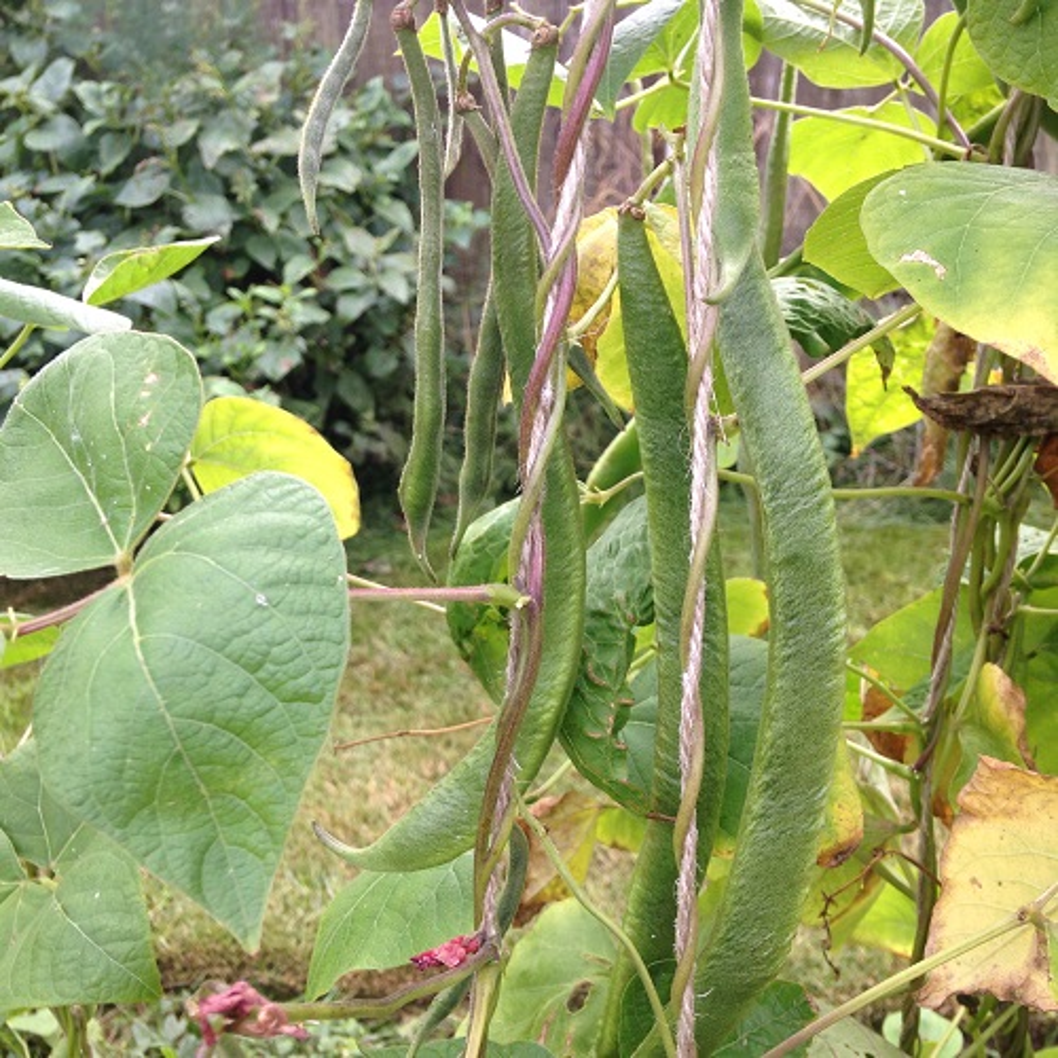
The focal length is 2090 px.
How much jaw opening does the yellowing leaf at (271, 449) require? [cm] 4
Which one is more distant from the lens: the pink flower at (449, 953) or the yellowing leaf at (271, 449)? yellowing leaf
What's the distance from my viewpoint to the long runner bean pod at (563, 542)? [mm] 511
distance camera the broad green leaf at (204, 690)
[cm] 45
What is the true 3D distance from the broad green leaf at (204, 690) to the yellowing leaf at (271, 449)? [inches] 10
